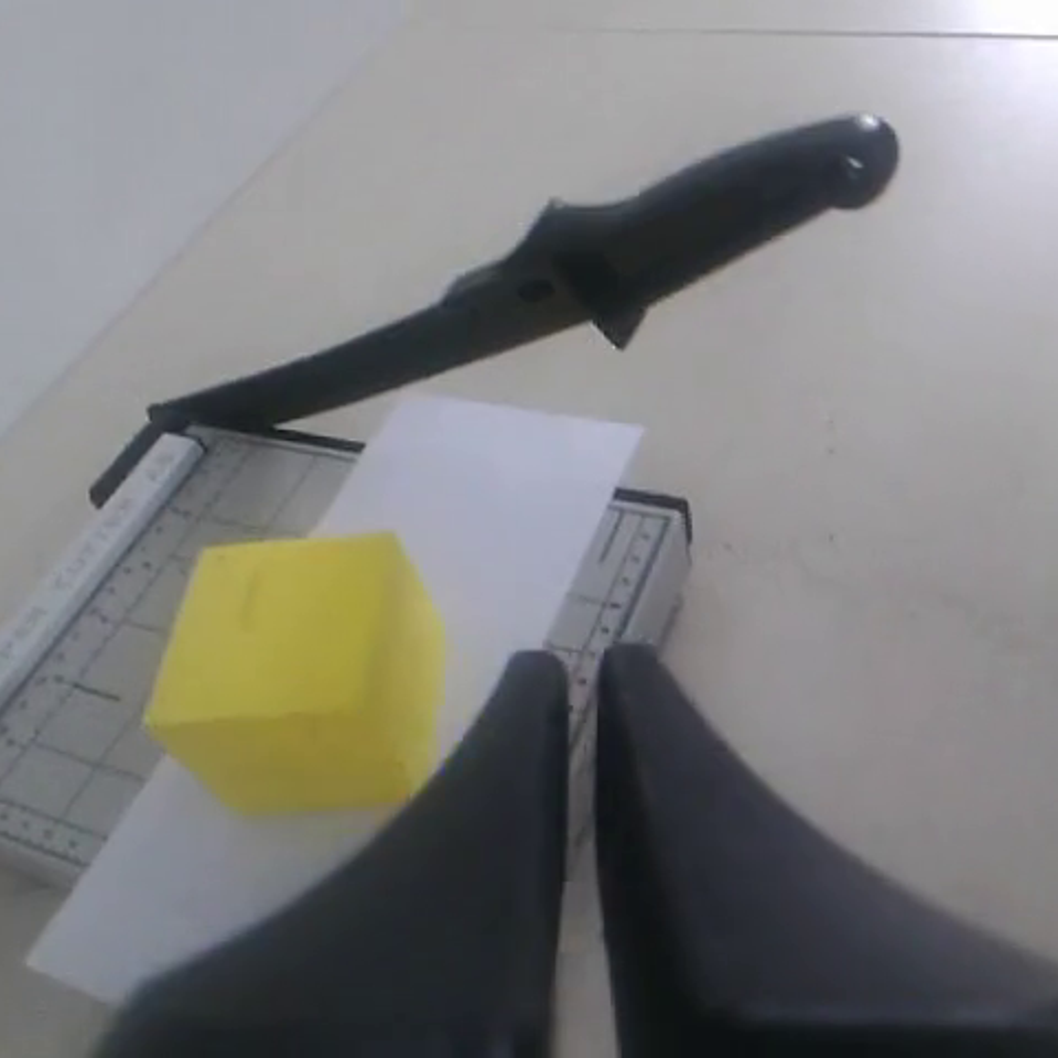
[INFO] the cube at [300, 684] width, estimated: 8.6 cm
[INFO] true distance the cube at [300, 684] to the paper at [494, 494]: 13.1 cm
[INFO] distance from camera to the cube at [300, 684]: 28.9 cm
